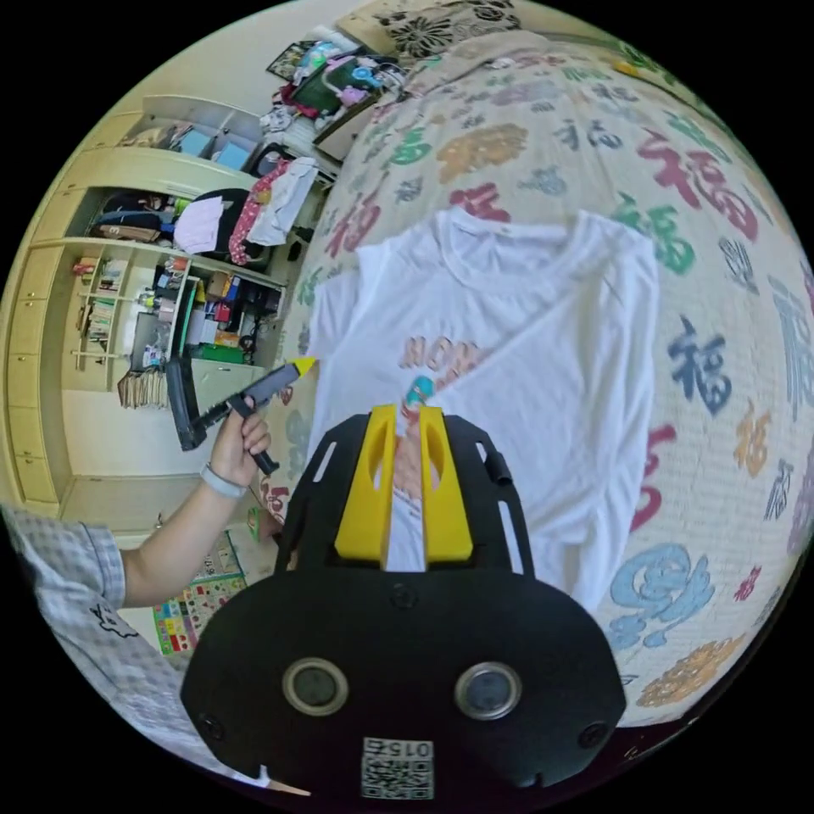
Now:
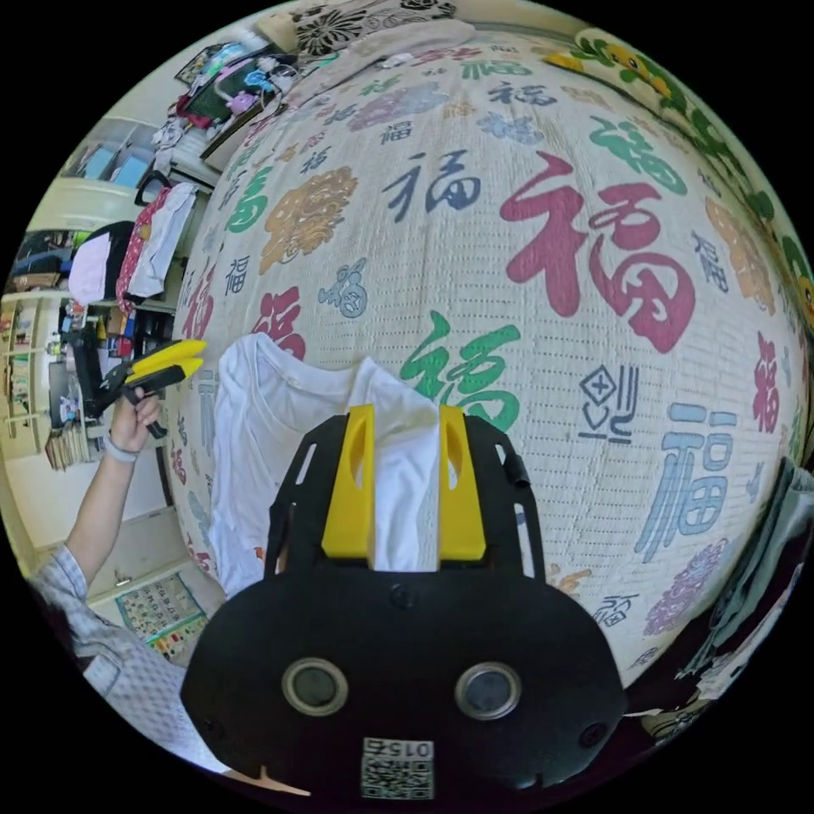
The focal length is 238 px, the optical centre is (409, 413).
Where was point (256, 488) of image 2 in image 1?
[418, 359]
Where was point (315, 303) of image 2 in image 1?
[514, 189]
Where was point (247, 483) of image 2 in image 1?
[403, 359]
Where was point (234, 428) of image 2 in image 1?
[399, 302]
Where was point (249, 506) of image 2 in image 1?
[397, 389]
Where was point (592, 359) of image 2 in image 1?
out of view
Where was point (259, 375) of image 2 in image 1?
[450, 243]
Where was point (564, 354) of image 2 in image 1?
out of view
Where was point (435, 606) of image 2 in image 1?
on the gripper
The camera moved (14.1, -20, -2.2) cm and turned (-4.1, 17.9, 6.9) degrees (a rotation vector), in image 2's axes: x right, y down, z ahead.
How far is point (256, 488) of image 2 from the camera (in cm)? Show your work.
Same point in image 1: (418, 359)
Lens distortion: too large to triangulate
Depth by eye ≈ 30.9 cm
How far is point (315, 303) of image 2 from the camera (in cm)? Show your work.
Same point in image 1: (514, 189)
Lens distortion: too large to triangulate
Depth by eye ≈ 23.8 cm
